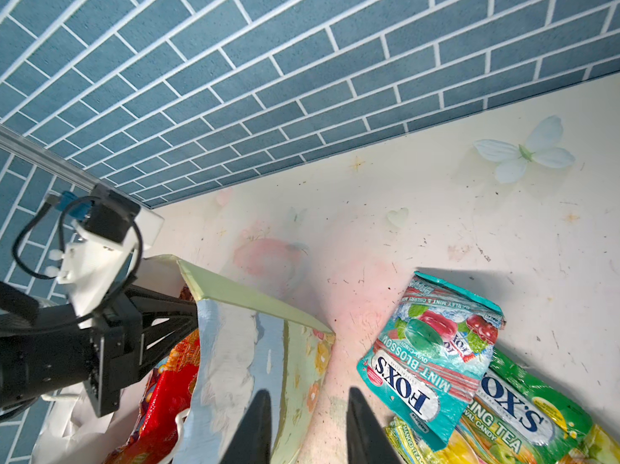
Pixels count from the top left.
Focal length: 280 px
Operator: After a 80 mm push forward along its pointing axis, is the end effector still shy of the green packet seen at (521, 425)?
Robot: Yes
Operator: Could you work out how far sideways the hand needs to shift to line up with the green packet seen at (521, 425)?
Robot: 223 mm to the right
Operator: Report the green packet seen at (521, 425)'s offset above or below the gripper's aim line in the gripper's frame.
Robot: 198 mm down
